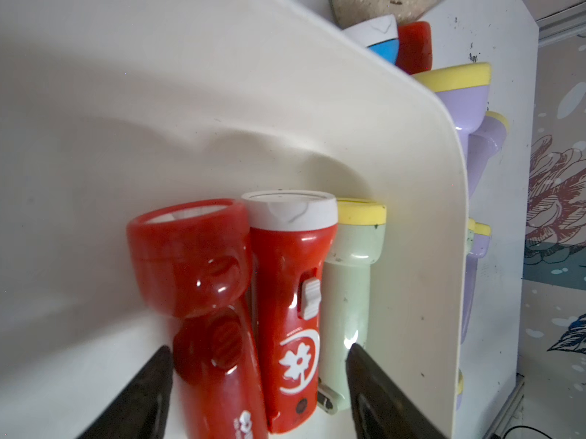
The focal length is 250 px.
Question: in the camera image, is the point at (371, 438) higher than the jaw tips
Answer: no

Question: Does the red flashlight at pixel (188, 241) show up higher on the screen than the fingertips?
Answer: yes

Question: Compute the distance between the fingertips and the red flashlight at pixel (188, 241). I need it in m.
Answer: about 0.051 meters

